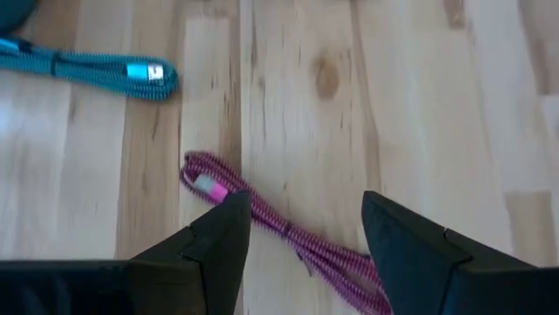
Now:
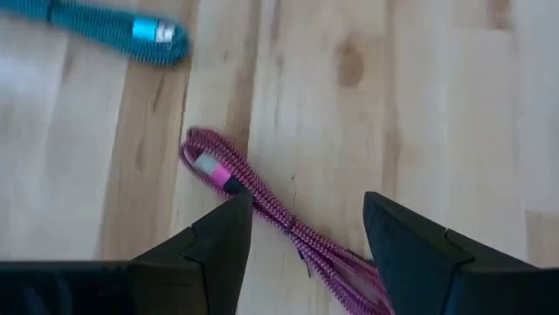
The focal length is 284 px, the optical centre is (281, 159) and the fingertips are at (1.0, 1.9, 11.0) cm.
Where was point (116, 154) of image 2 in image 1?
[123, 184]
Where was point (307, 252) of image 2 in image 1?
[304, 253]
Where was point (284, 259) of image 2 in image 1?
[284, 262]
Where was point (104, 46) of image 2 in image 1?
[103, 89]
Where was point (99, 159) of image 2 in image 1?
[108, 190]
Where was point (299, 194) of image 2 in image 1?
[292, 201]
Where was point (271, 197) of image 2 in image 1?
[266, 206]
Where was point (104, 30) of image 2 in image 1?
[102, 74]
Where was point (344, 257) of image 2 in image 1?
[342, 256]
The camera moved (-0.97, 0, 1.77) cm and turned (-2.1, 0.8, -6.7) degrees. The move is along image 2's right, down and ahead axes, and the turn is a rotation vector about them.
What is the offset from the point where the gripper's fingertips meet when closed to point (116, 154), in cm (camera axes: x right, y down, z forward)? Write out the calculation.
Same point in image 1: (123, 184)
Lens distortion: small
Corrected for the turn = (123, 184) rotated by (2.1, -0.8, 6.7) degrees = (117, 155)
Shift in x = 117 - 116 = 1 px, too small to triangulate
Estimated depth ~ 18.3 cm
Right of the camera = (x - centre x) * depth / focal length = (116 - 281) * 18.3 / 284 = -10.6 cm
Down from the camera = (y - centre y) * depth / focal length = (154 - 159) * 18.3 / 284 = -0.3 cm
Offset = (right, down, depth) - fingertips = (-10.6, -0.3, 18.3) - (1.0, 1.9, 11.0) = (-11.6, -2.2, 7.3) cm
Would the fingertips close on that exact spot? no
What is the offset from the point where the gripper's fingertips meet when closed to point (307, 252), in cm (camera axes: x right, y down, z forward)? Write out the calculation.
Same point in image 1: (304, 253)
Lens distortion: small
Corrected for the turn = (304, 253) rotated by (2.1, -0.8, 6.7) degrees = (289, 243)
Shift in x = 289 - 307 = -18 px
Pixels from centre = 289 - 281 = 8 px
Depth = (focal length * move right - pixels from centre * move ahead) / shift = (284 * (-0.97) - 8 * 1.77) / (-18) = (-275.48 - 14.16) / (-18) = -289.64 / (-18) = 16.1 cm
Right of the camera = (x - centre x) * depth / focal length = (307 - 281) * 16.1 / 284 = 1.5 cm
Down from the camera = (y - centre y) * depth / focal length = (252 - 159) * 16.1 / 284 = 5.3 cm
Offset = (right, down, depth) - fingertips = (1.5, 5.3, 16.1) - (1.0, 1.9, 11.0) = (0.5, 3.4, 5.1) cm
Would the fingertips close on that exact spot? no
